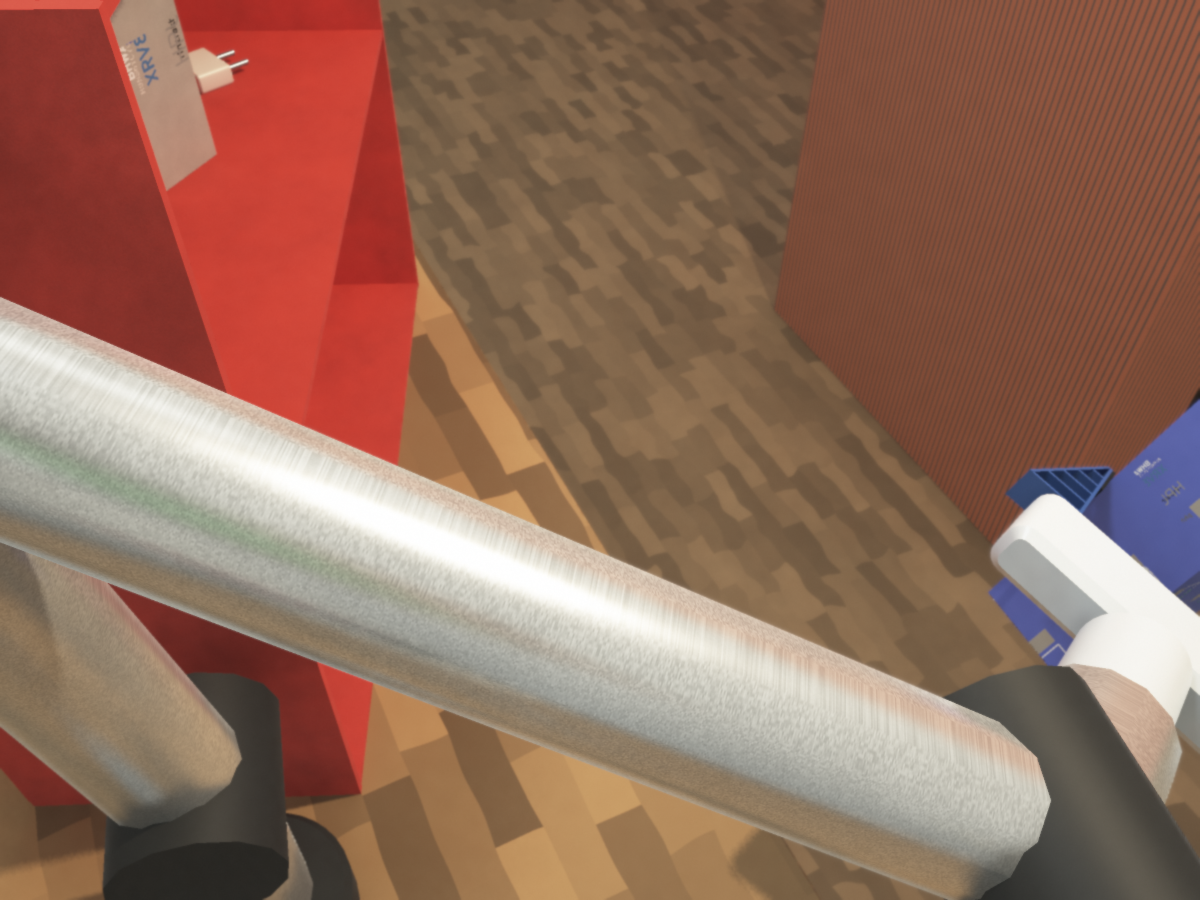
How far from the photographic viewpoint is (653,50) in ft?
10.441

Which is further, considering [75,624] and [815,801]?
[75,624]

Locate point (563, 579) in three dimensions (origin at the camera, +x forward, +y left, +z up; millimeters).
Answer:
(298, 10, -36)

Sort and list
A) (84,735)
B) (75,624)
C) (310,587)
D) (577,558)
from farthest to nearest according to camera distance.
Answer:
(84,735) → (75,624) → (577,558) → (310,587)

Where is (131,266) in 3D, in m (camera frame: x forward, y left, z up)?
(0.372, 0.162, 0.064)

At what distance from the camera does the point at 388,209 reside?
95.1cm

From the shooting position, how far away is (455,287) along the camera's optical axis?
94.69 inches

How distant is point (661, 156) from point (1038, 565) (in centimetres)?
245.0

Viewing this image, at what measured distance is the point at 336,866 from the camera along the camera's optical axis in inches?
23.79

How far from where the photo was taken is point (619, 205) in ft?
8.636

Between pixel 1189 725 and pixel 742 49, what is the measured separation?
3040mm

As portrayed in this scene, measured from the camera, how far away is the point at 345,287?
3.301 feet

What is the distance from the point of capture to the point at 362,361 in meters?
0.936

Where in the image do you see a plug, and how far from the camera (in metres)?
(213, 69), 0.757 metres

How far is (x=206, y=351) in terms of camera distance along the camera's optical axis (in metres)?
0.401

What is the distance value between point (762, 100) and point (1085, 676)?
281.2 cm

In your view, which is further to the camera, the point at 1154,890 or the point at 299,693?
the point at 299,693

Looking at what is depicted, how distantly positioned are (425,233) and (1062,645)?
2147 mm
